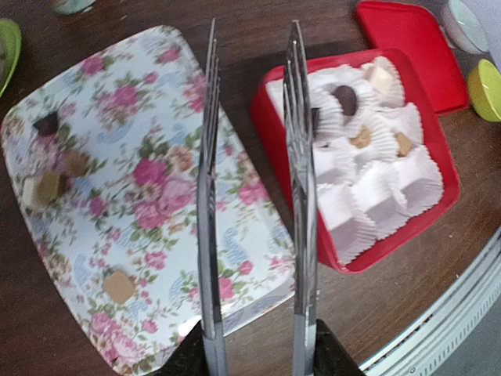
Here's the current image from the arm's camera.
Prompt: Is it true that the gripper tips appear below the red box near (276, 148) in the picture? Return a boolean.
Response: true

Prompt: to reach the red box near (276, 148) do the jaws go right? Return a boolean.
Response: true

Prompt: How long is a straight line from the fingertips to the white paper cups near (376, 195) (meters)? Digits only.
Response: 0.22

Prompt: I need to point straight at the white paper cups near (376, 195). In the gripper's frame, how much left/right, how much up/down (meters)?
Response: right by 0.12, down by 0.02

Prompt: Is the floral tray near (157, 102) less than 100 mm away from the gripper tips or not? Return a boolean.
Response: false

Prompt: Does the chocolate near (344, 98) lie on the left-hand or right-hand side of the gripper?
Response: right

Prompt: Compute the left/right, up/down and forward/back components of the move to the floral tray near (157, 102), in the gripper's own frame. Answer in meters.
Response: left by 0.10, up by 0.07, forward by 0.18

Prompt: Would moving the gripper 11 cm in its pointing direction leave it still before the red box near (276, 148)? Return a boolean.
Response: true

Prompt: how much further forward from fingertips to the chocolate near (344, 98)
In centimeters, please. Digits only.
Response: 21

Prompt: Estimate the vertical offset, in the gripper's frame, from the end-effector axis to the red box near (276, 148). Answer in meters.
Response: up by 0.03

